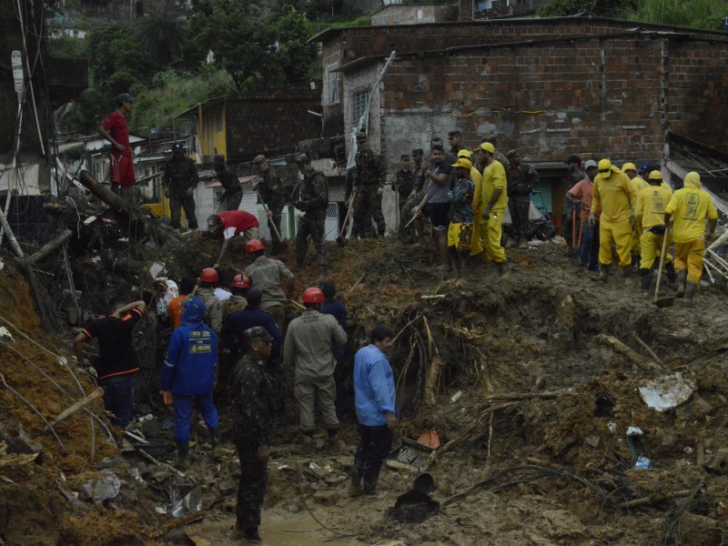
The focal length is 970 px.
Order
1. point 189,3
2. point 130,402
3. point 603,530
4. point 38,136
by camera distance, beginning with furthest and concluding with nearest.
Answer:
point 189,3 → point 38,136 → point 130,402 → point 603,530

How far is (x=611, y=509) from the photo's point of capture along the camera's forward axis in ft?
29.1

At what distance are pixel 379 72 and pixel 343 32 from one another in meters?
4.58

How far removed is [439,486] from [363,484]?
83cm

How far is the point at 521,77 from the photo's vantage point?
22.2 meters

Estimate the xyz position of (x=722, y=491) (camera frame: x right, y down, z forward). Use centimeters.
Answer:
(310, 190, 836)

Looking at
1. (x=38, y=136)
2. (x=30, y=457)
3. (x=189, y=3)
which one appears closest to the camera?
(x=30, y=457)

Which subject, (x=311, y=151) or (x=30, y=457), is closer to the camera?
(x=30, y=457)

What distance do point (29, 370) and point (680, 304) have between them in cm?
777

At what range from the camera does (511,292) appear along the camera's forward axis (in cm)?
1317

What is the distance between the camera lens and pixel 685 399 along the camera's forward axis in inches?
384

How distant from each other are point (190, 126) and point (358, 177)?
2844cm

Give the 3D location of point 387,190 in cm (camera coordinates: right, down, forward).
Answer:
(52, -186, 2181)

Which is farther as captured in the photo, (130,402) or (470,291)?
(470,291)

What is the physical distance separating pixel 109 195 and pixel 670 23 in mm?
26922

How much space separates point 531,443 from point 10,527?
5.91m

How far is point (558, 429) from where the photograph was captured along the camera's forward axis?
1011cm

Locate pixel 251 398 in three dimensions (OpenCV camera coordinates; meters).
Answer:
(-0.96, 1.07, 8.25)

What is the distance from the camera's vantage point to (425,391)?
12.1 metres

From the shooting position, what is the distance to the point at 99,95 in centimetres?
5303

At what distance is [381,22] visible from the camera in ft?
171

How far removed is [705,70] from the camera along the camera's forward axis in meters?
23.1

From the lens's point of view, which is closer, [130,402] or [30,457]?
[30,457]
